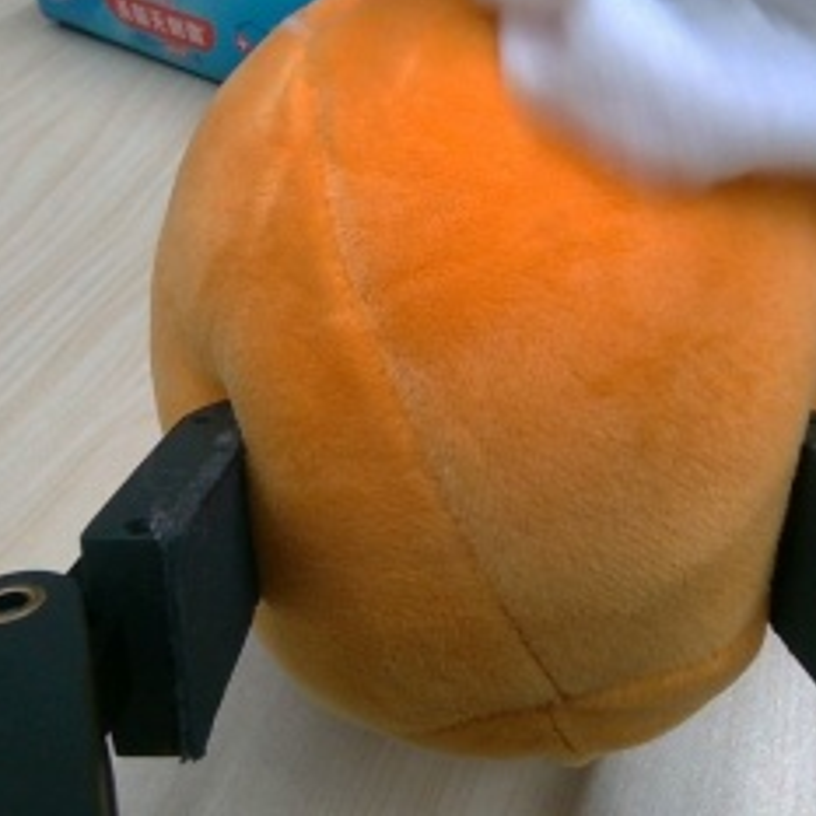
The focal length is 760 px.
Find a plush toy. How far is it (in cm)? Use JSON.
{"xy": [520, 327], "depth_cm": 6.9}
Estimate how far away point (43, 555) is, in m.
0.173
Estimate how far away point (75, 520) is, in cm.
17.9
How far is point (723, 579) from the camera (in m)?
0.072
